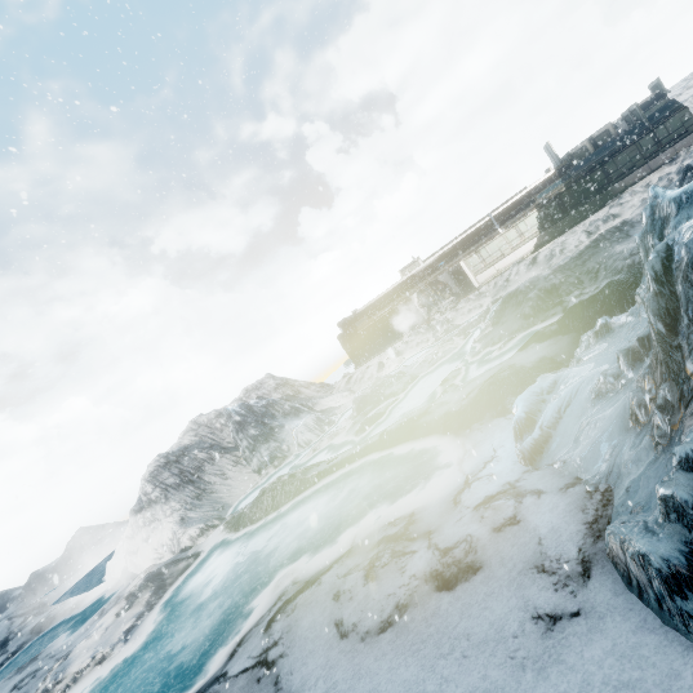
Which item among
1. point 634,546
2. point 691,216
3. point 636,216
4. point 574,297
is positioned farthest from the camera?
point 636,216

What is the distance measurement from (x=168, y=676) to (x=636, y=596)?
12.7 metres

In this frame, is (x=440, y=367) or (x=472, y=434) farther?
(x=440, y=367)

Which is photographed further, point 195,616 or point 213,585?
point 213,585

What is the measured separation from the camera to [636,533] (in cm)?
460

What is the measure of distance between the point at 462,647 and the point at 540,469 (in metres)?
3.79

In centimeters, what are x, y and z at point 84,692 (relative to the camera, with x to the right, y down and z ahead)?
(-881, 1172, 1420)

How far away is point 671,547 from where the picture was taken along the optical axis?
4071mm

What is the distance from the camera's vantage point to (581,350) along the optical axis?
1105 centimetres

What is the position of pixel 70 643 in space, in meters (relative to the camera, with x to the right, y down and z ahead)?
(-13.46, 14.57, 20.66)

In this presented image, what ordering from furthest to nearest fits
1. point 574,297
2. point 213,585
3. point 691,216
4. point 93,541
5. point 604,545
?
point 93,541
point 574,297
point 213,585
point 691,216
point 604,545

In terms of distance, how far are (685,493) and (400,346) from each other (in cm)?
3098

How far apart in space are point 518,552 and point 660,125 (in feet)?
115

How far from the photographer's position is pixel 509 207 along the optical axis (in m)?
35.6

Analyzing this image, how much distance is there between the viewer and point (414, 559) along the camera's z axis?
7842mm

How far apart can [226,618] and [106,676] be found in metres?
5.67

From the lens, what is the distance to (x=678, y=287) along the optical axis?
4867mm

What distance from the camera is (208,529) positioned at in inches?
885

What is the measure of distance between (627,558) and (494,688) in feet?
7.46

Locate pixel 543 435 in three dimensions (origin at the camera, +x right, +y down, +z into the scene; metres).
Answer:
(4.26, 1.93, 8.62)

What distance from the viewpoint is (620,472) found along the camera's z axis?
6.18m

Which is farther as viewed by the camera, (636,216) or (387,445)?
(636,216)

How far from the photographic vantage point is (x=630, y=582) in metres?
4.81
